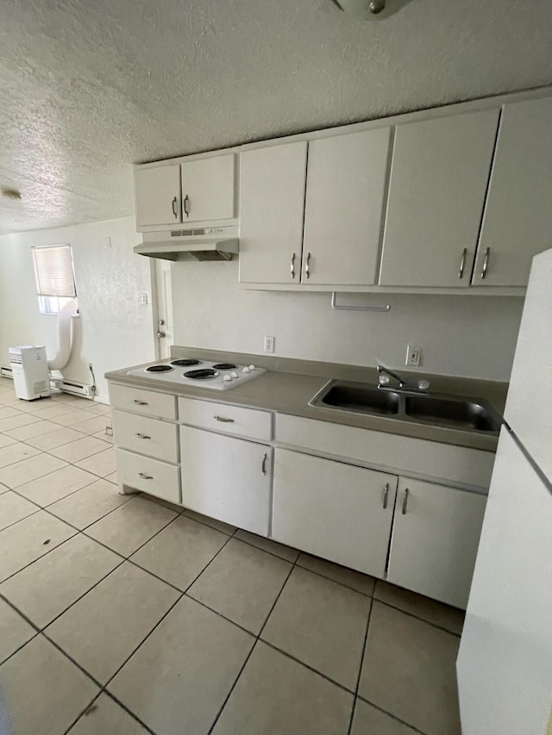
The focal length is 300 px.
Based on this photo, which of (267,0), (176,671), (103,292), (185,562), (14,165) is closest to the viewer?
(267,0)

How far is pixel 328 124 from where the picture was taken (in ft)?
4.95

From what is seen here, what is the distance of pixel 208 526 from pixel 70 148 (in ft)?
8.04

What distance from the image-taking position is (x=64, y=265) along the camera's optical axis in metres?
3.86

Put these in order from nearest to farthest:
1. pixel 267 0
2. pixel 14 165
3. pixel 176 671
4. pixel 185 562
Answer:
1. pixel 267 0
2. pixel 176 671
3. pixel 185 562
4. pixel 14 165

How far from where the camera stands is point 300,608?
1373 mm

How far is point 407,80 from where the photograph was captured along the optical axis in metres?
1.18

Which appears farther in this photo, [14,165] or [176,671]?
[14,165]

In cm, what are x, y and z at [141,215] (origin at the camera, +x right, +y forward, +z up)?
(-88, 198, 100)

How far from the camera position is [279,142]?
1567mm

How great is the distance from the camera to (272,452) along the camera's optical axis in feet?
4.94

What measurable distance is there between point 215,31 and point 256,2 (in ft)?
0.59

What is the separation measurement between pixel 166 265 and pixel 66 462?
201cm

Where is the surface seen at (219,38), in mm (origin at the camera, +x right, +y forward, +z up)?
(-190, 1016, 1110)

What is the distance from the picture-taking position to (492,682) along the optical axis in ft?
2.37

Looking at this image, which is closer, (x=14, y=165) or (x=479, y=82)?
(x=479, y=82)

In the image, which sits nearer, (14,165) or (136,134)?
(136,134)

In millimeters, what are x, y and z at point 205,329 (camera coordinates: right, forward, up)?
(-532, 2281, 287)

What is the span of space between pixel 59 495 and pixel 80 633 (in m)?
1.14

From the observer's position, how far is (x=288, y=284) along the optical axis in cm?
166

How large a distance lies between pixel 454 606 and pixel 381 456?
0.73 m

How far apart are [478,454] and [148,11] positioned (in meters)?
1.85

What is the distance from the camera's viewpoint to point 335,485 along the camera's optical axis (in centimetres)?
140
